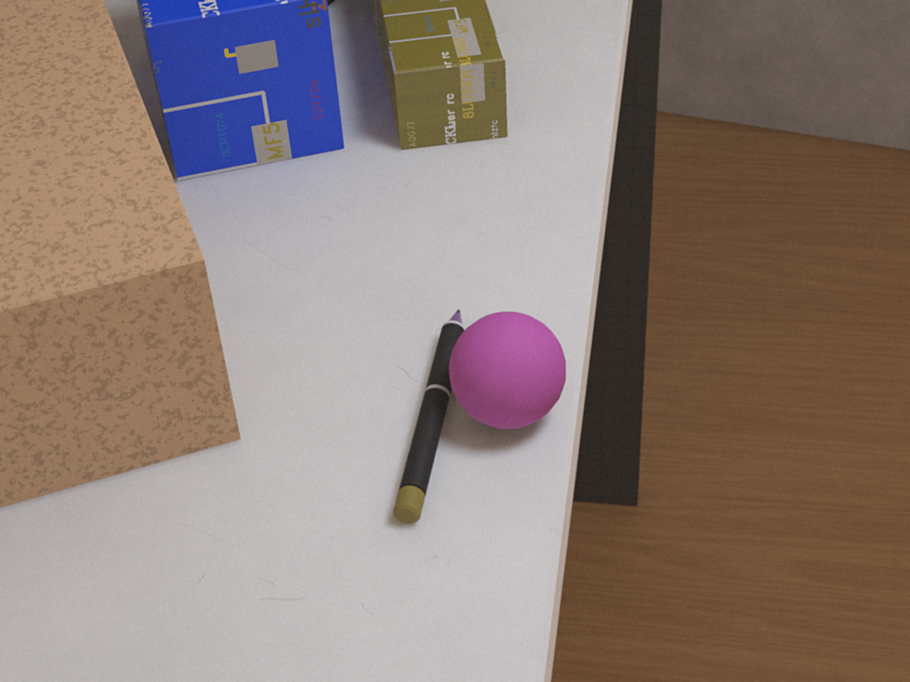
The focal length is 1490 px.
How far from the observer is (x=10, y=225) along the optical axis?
48.1 centimetres

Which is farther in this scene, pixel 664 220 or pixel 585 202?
pixel 664 220

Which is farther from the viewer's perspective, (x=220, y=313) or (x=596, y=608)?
(x=596, y=608)

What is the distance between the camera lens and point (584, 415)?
134.0cm

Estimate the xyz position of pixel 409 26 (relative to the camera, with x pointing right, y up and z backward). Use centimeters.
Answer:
(-2.0, 13.6, -64.5)

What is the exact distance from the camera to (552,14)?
2.379 ft

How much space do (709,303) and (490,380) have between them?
1.17 metres

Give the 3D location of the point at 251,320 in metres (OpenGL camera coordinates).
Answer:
(-0.077, 0.008, -0.565)

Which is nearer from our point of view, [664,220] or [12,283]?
[12,283]

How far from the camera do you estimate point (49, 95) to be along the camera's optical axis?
21.22 inches

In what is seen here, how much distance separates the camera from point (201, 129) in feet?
2.04

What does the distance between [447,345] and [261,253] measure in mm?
102

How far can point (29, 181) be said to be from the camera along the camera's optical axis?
499mm

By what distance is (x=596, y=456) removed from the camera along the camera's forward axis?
1372 millimetres

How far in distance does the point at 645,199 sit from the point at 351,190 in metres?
0.58

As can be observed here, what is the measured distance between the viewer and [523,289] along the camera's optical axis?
570 millimetres

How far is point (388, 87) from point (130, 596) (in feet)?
0.96

